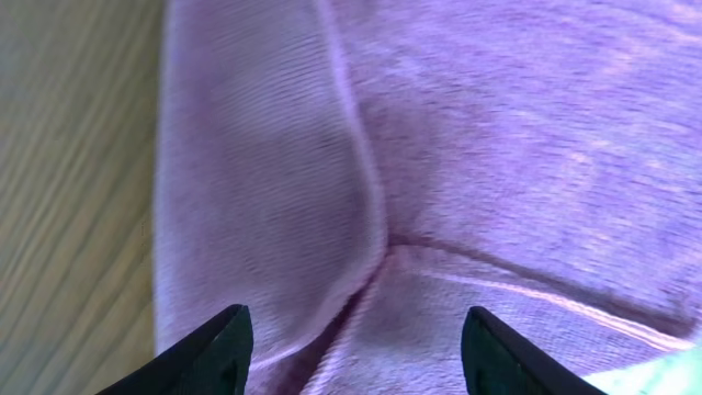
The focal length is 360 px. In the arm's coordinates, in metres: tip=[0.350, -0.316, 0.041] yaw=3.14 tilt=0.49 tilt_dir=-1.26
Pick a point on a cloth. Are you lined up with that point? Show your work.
Cloth: pixel (430, 158)
Spot straight below the gripper: (368, 290)
Gap right in the image ~ 0.022 m
Gap up in the image ~ 0.049 m
Image right, in the arm's axes = (cos(yaw), sin(yaw)) = (cos(3.14), sin(3.14)) = (-1.000, 0.002)
Image up, in the arm's axes = (-sin(yaw), cos(yaw)) = (-0.002, -1.000)
Move = gap right * image right + gap up * image up = 0.022 * (-1.000, 0.002) + 0.049 * (-0.002, -1.000) = (-0.022, -0.049) m
New position = tip + move = (0.350, -0.316) + (-0.022, -0.049) = (0.328, -0.365) m
Length of the move = sqrt((-0.022)**2 + (-0.049)**2) = 0.054 m
Lined up (within 0.02 m)? 0.054 >= 0.02, so no
